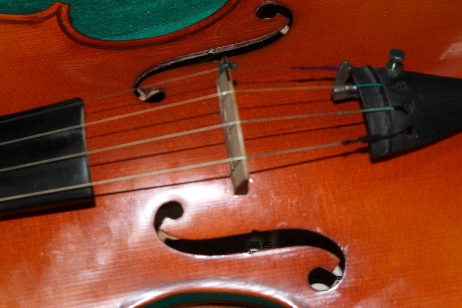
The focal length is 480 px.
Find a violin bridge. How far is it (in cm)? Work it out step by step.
Position in the image: (233, 129)
Endpoints: (223, 56), (242, 193)
Size in pixels = √((242 − 223)² + (193 − 56)²) = 138 px
True size ≈ 4.2 cm
Depth = focal length × true size / size in pixels = 480 × 4.2 / 138 = 14.6 cm
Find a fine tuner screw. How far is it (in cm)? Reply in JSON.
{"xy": [395, 63], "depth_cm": 15.3}
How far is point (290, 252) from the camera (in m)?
0.15
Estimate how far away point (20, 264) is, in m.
0.15
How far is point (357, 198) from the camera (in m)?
0.15
